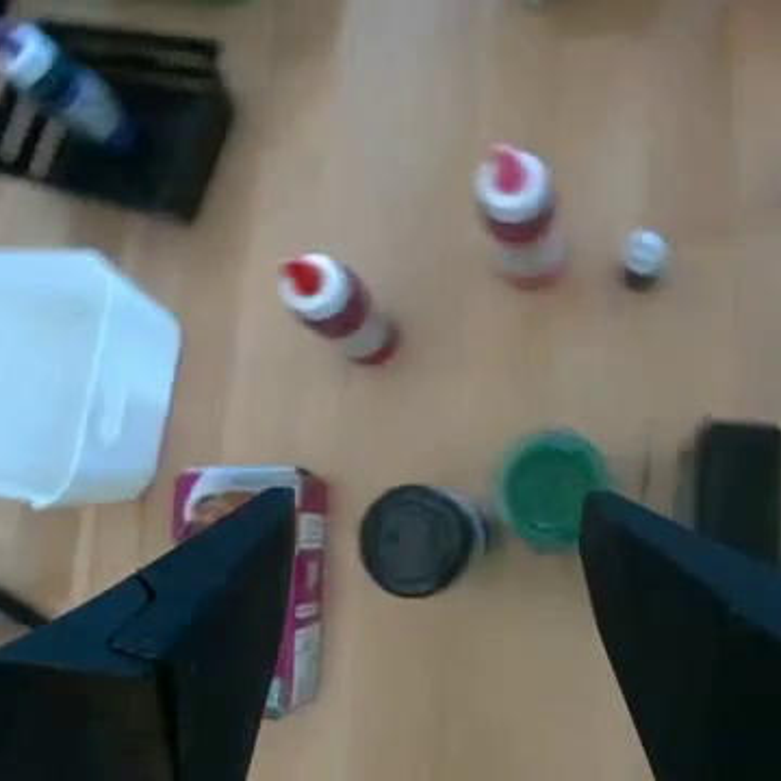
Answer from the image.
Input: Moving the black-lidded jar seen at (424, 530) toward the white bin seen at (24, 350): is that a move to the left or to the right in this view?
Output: left
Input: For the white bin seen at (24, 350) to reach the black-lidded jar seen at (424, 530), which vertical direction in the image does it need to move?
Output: down
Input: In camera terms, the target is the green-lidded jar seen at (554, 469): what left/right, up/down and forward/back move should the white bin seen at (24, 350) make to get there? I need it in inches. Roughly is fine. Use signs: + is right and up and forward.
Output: (+12, -2, -8)
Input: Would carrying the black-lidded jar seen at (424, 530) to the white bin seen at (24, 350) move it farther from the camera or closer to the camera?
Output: farther
